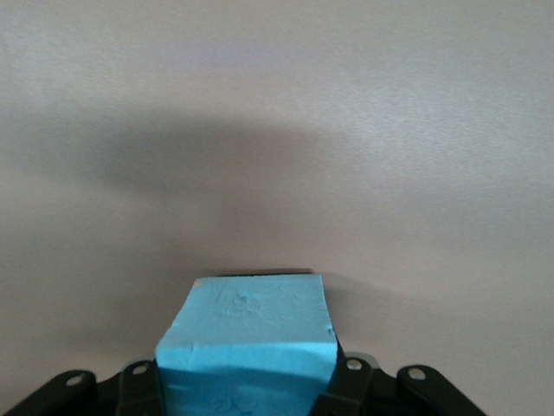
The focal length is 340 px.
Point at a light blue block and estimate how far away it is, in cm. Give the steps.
Location: (248, 347)
Opposite edges: (157, 345), (337, 345)
Span in pixels = 337 - 157 = 180 px
Physical span ≈ 5.9 cm
Depth = focal length * physical span / span in pixels = 340 * 5.9 / 180 = 11.1 cm
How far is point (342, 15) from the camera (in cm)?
14.5
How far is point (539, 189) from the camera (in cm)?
15.7
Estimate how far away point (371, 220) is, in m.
0.164
